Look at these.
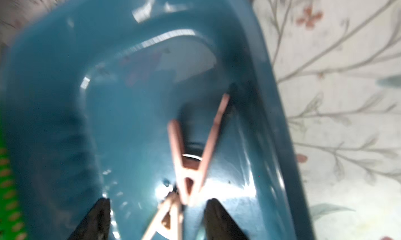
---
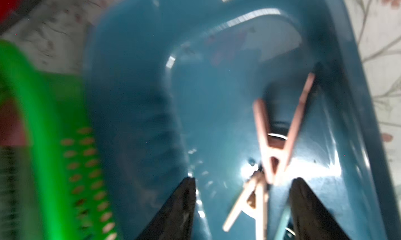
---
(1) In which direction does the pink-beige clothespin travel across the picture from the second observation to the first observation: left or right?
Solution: Left
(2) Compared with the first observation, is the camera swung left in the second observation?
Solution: Yes
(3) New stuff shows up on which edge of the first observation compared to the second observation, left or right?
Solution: Right
